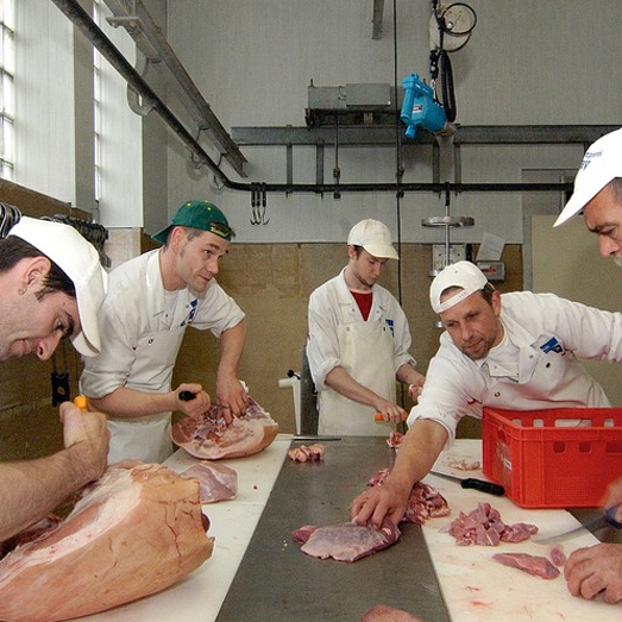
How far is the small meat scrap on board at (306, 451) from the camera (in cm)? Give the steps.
Edges: (287, 455), (325, 450)
Physical size ~ 16.1 cm
Apparent size = sqrt((325 - 287)**2 + (455 - 450)**2) = 38 px
Focal length ~ 750 px
Distance from the camera = focal length * physical size / apparent size = 750 * 16.1 / 38 = 317.8 cm
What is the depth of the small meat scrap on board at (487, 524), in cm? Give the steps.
Edges: (447, 529), (538, 529)
Physical size ~ 26.8 cm
Apparent size = 538 - 447 = 91 px
Distance from the camera = focal length * physical size / apparent size = 750 * 26.8 / 91 = 220.9 cm
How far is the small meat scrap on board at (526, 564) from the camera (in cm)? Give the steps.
Edges: (494, 553), (560, 574)
Physical size ~ 17.9 cm
Apparent size = sqrt((560 - 494)**2 + (574 - 553)**2) = 69 px
Distance from the camera = focal length * physical size / apparent size = 750 * 17.9 / 69 = 194.6 cm
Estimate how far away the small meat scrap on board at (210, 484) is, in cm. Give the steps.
Edges: (181, 474), (237, 474)
Physical size ~ 19.6 cm
Apparent size = 237 - 181 = 56 px
Distance from the camera = focal length * physical size / apparent size = 750 * 19.6 / 56 = 262.5 cm
